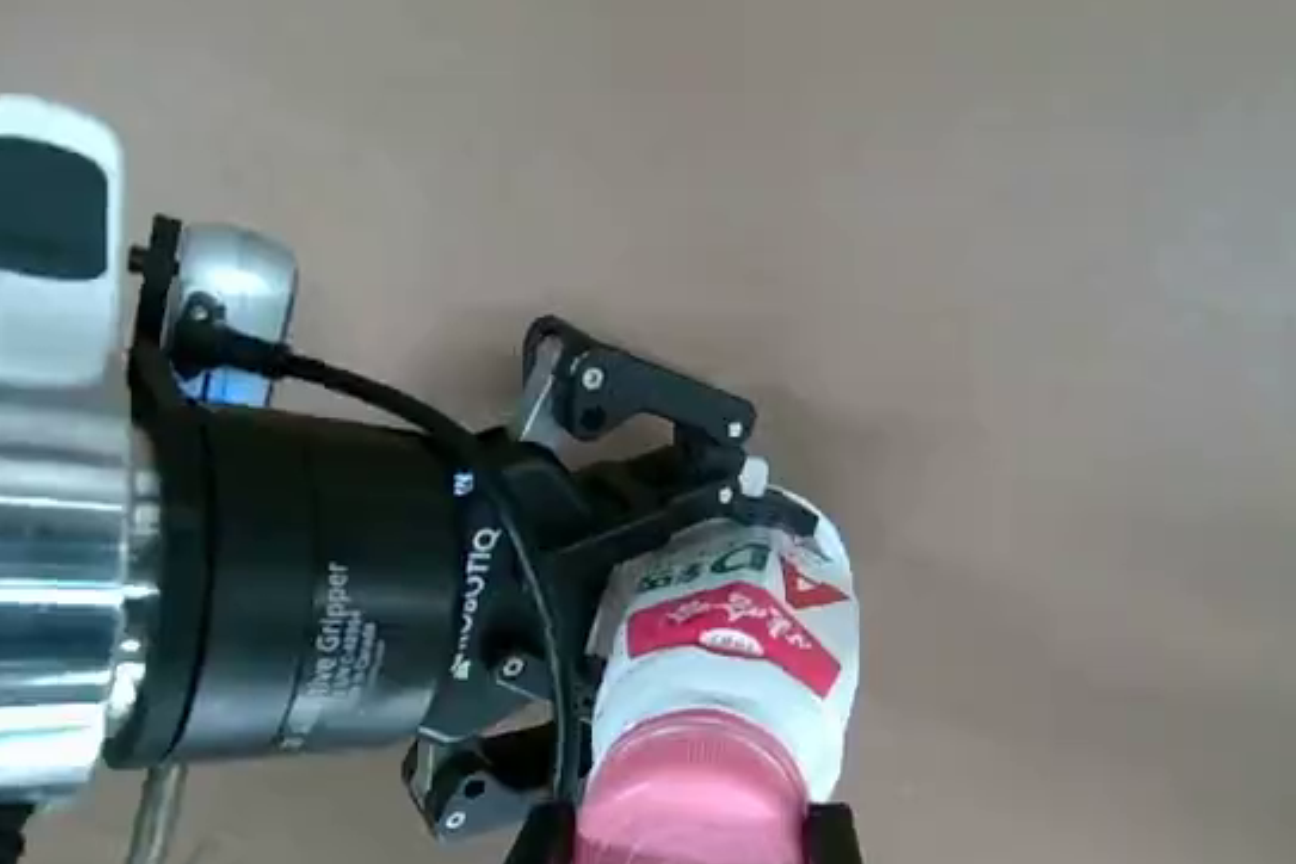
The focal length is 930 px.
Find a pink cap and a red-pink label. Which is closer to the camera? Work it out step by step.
Pink cap: at (688, 853), depth ≈ 14.6 cm
Red-pink label: at (736, 619), depth ≈ 19.4 cm
Compare the depths: 14.6 < 19.4
Answer: pink cap
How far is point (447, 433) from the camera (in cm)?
20.4
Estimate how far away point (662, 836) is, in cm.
14.6
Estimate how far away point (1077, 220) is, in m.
0.31
